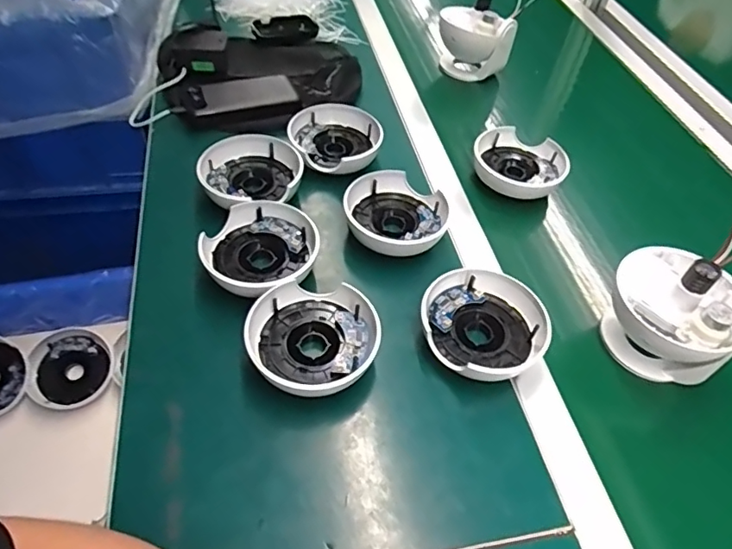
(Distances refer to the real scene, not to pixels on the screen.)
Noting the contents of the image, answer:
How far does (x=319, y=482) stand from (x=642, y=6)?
2.56m

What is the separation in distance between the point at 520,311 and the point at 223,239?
317 millimetres

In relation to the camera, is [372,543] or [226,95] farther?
[226,95]

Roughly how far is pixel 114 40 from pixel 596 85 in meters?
1.00

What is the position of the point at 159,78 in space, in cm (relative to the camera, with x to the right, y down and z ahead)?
(-30.7, -29.1, 76.7)

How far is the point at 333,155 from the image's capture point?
678mm

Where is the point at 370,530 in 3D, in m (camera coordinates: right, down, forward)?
(0.004, 0.196, 0.398)

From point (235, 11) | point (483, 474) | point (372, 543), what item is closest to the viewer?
point (372, 543)

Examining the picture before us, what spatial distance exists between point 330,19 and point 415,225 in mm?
565

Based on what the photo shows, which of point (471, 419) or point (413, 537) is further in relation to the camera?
point (471, 419)

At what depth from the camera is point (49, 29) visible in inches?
25.27

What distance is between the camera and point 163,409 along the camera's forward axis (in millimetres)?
439

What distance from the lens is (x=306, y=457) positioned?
1.409ft

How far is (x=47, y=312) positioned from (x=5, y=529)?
1.613 feet

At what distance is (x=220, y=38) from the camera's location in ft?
2.51

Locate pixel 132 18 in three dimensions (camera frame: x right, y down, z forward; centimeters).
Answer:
(-33.3, -36.5, 73.7)

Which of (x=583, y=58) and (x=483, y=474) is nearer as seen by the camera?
(x=483, y=474)

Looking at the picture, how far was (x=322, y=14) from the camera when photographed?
3.165 feet

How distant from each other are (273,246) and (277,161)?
0.490ft

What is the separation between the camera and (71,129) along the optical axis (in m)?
0.70

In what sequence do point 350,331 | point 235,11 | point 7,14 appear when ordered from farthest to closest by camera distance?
point 235,11, point 7,14, point 350,331

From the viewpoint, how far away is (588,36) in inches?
45.16

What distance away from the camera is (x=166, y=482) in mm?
405
